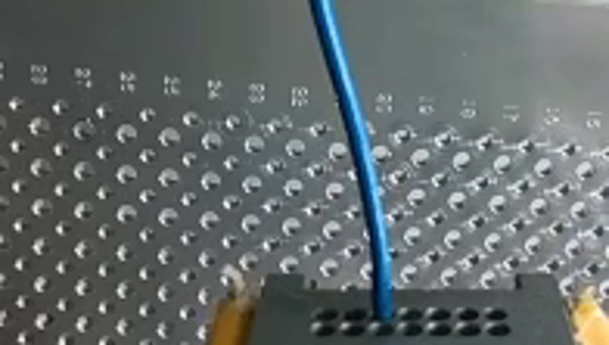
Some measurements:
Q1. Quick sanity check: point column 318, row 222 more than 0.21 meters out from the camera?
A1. Yes

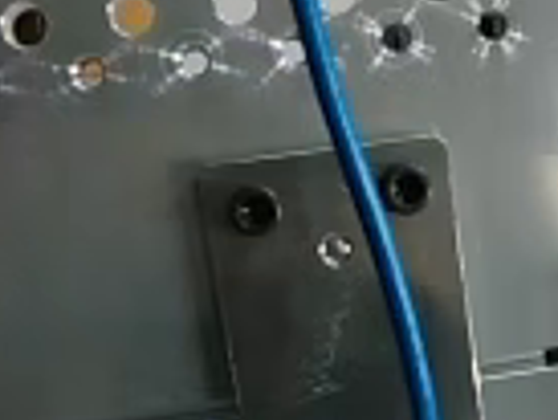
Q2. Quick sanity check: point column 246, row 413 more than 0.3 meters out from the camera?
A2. No

